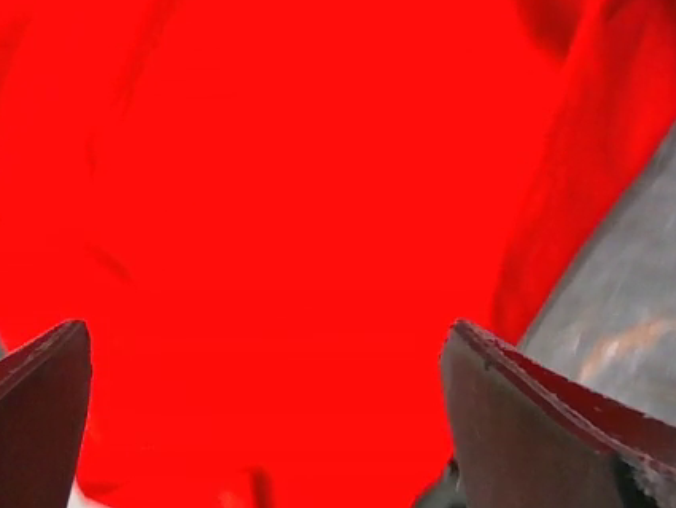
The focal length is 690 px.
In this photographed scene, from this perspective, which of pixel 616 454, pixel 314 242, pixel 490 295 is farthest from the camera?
pixel 314 242

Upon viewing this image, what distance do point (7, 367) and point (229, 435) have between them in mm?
241

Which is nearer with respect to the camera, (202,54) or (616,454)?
(616,454)

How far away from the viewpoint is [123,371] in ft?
1.204

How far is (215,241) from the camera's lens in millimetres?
334

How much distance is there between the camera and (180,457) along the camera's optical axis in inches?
13.83

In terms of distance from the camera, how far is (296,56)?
306 mm

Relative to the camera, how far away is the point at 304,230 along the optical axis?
31.3 centimetres

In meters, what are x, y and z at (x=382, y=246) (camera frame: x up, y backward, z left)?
(0.003, -0.298, -0.018)

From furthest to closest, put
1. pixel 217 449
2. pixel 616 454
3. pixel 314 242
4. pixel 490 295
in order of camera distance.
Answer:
pixel 217 449 > pixel 314 242 > pixel 490 295 > pixel 616 454

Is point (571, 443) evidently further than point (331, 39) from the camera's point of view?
No

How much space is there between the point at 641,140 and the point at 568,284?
6.0cm

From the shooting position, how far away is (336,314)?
31.2cm

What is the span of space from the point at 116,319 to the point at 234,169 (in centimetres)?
11.2

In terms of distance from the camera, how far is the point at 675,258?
10.14 inches

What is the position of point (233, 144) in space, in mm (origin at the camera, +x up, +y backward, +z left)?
(52, -323, 50)

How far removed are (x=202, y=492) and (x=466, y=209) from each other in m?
0.196

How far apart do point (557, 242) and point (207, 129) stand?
168 mm

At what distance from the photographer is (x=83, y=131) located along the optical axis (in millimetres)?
361

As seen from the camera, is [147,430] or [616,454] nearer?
[616,454]

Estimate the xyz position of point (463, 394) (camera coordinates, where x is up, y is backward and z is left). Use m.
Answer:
(-0.027, -0.134, -0.024)

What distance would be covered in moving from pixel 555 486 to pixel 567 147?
184 millimetres

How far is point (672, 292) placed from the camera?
0.849 ft
